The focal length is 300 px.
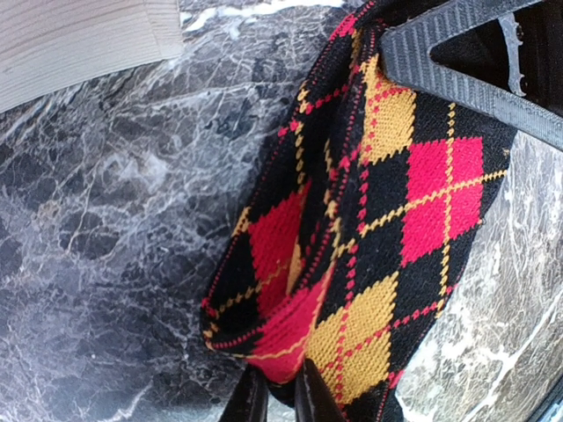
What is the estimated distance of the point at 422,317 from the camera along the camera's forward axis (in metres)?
0.09

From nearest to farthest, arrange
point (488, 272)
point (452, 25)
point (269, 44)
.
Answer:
point (452, 25) → point (269, 44) → point (488, 272)

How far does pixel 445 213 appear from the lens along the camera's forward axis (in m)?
0.09

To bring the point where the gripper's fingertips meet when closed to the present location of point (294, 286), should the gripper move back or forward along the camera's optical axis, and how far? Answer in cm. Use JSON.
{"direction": "back", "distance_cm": 1.9}

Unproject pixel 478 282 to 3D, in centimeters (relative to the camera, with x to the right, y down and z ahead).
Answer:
(9.4, 3.2, 11.4)

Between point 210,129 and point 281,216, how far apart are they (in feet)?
0.11

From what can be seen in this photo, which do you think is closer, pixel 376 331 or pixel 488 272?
pixel 376 331

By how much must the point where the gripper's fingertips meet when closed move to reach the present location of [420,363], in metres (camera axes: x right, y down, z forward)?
(0.063, 0.013, 0.019)

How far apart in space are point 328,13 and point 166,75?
0.06 metres

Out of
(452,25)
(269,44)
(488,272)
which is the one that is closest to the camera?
(452,25)

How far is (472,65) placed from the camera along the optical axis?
7.4cm

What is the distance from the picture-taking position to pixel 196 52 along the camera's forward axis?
81mm

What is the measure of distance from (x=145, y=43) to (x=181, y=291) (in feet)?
0.23

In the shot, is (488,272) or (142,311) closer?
(142,311)

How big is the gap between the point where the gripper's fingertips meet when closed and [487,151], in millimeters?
112

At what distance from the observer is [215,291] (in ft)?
0.28

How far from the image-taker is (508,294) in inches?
4.79

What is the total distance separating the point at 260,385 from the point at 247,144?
69 mm

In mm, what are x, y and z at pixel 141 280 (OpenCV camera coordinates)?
(-40, 21, 84)

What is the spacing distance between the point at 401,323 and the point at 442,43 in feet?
0.29

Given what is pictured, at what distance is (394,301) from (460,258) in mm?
32

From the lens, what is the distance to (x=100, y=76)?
0.07 metres

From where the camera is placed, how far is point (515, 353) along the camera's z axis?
0.433 feet

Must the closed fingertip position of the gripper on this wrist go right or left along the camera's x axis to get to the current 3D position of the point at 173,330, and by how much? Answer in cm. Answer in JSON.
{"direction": "left", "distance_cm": 3.4}

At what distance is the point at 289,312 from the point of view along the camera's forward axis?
0.07m

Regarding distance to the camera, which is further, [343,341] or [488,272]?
[488,272]

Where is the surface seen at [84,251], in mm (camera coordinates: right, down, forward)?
(-58, 12, 79)
